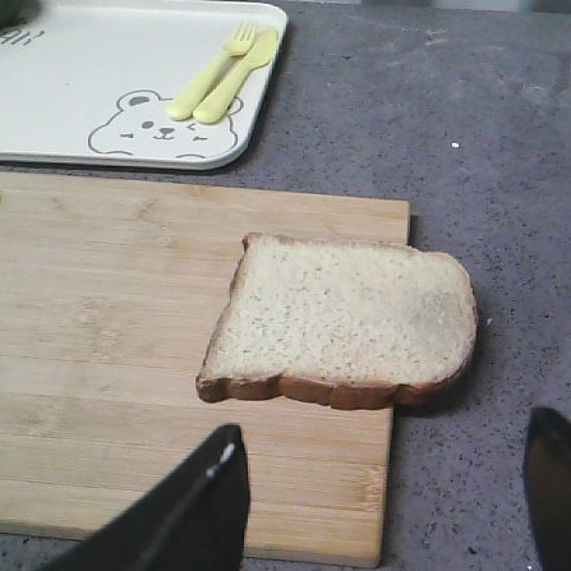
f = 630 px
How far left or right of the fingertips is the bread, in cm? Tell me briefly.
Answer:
About 2.6 centimetres to the left, I think.
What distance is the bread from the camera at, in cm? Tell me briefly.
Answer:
It's about 33.2 centimetres away.
